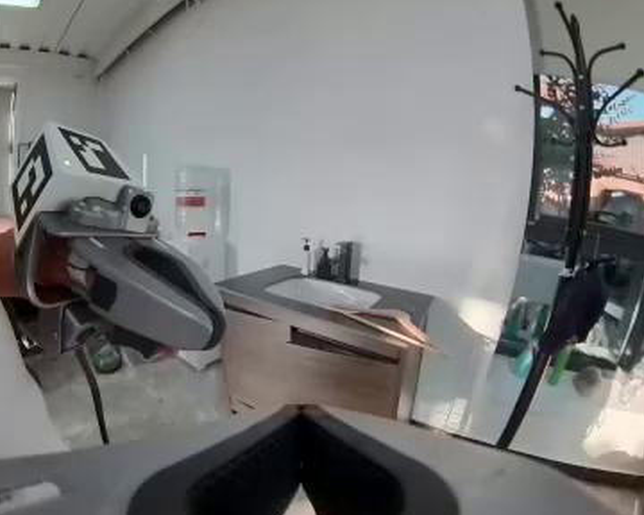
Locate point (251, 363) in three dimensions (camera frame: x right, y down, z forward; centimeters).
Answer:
(-28.5, 43.5, 102.7)

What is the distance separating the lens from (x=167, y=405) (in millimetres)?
1257

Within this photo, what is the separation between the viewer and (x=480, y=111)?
0.90m

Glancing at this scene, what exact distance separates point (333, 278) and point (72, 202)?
115.2cm

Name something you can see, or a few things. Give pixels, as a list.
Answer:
- hanger [383,328]
- rack [582,79]

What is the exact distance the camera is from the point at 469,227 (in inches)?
39.18

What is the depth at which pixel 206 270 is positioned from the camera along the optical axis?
1619 mm

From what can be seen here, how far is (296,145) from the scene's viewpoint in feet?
4.40

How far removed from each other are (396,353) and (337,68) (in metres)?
1.26

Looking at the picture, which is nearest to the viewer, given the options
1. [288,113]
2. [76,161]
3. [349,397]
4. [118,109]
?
[76,161]

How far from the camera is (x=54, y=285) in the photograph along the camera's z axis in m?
0.14

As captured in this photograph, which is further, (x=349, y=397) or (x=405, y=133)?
(x=405, y=133)

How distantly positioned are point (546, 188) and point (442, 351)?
88.3cm

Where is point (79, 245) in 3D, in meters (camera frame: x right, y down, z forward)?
(-0.143, -0.008, 0.125)

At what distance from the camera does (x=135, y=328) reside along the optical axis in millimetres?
132

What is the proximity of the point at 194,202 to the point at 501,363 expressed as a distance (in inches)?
73.71

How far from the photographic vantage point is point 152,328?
13.3 cm

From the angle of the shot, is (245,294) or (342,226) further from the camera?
(342,226)
